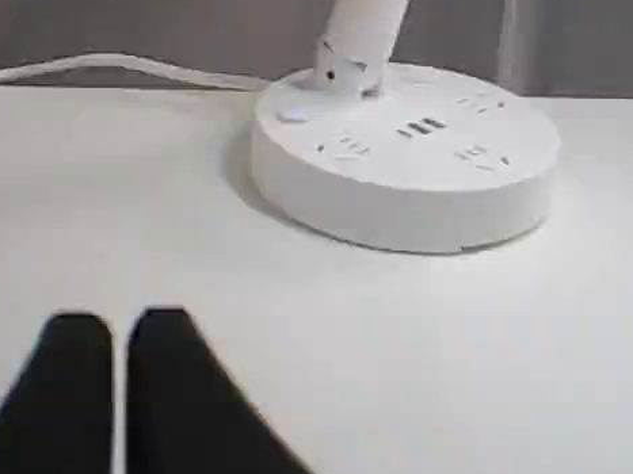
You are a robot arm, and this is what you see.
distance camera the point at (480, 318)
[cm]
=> 52.9
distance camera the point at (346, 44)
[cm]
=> 61.0
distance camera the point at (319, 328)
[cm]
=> 50.9
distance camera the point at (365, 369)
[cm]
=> 49.1
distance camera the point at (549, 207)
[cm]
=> 60.4
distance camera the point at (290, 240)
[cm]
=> 56.8
